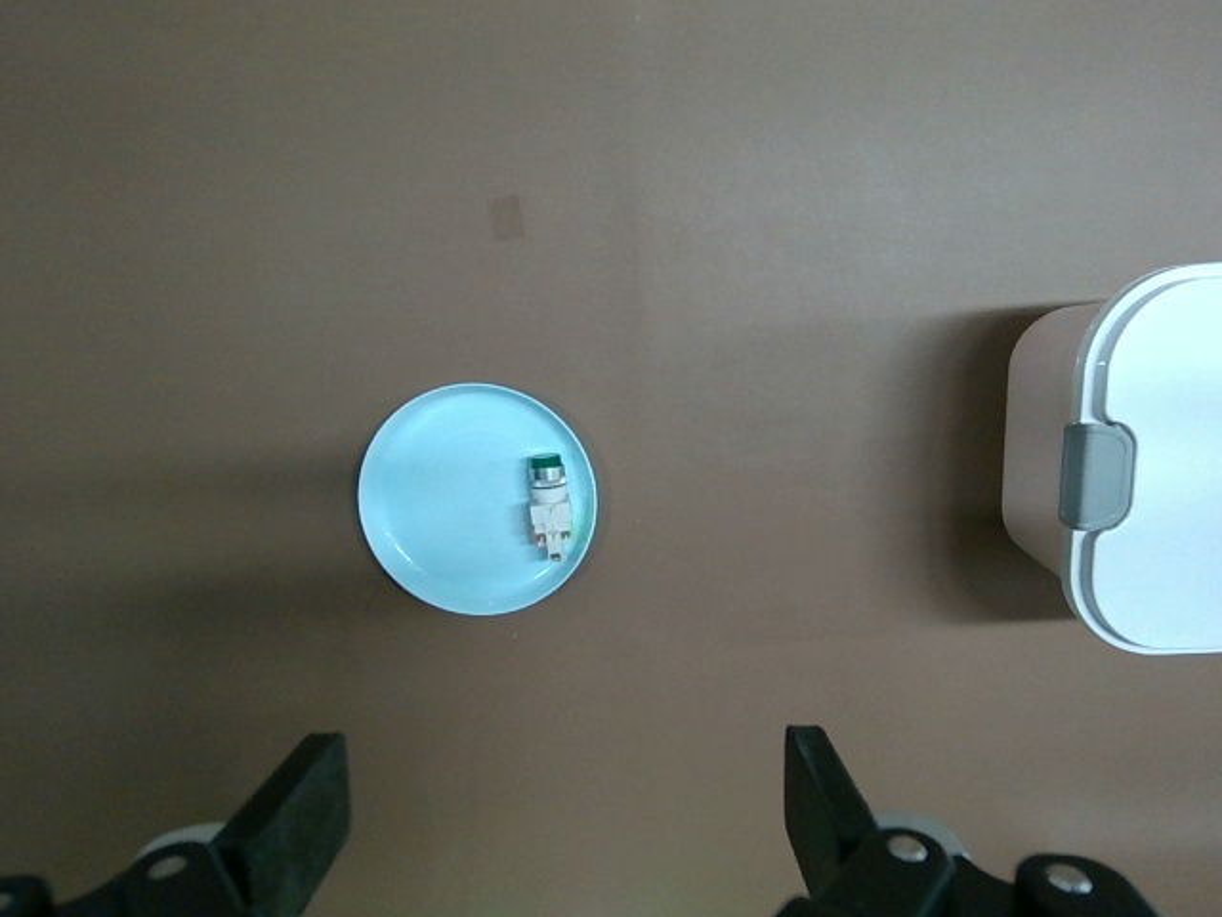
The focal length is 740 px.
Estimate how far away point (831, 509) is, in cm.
59.5
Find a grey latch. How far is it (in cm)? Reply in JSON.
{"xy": [1100, 449], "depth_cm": 43.1}
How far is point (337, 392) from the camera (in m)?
0.57
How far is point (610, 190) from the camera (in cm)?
54.6
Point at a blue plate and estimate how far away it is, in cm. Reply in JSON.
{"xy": [443, 491], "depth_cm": 58.2}
